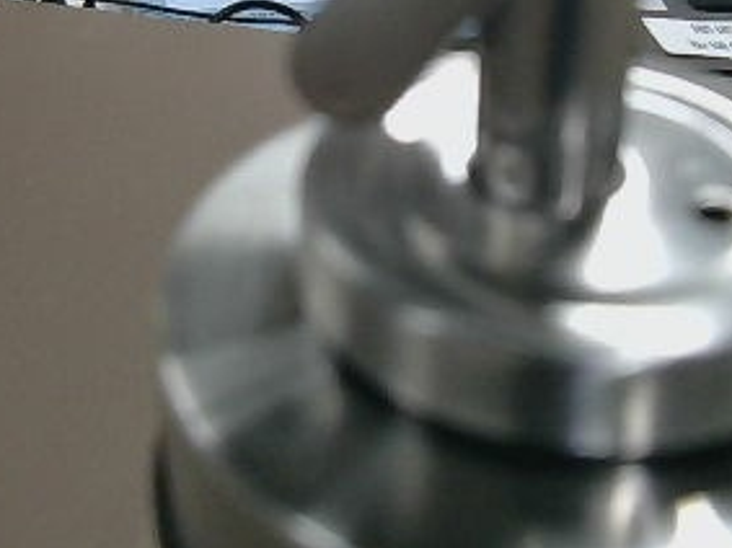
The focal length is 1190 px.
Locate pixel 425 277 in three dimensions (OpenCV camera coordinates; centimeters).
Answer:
(0.8, 0.0, 15.6)

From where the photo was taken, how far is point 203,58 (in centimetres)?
50.9

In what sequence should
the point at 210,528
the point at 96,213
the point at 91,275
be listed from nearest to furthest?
the point at 210,528, the point at 91,275, the point at 96,213

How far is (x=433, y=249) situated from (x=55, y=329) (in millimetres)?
223

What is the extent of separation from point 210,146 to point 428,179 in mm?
290

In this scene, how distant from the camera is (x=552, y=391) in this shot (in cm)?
14.8

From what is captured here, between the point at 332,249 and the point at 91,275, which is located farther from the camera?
the point at 91,275

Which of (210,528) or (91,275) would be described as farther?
(91,275)

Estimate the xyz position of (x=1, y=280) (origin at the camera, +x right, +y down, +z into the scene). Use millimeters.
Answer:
(-113, 2, 375)

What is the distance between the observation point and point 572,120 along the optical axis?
0.15 metres

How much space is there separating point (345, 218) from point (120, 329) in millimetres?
209

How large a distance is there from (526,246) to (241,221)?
5.4cm

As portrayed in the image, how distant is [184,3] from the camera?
0.73 m

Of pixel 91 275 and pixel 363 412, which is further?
pixel 91 275

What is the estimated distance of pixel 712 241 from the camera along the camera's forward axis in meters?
0.16

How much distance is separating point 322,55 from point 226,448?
5.7cm

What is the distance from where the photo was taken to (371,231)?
164mm

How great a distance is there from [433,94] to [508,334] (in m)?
0.05

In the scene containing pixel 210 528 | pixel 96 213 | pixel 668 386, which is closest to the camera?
pixel 668 386

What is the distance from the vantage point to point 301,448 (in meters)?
0.16

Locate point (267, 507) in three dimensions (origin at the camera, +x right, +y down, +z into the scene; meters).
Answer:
(-0.013, 0.030, 0.159)

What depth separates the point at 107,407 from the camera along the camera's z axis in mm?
335

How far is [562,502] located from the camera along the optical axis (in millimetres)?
154
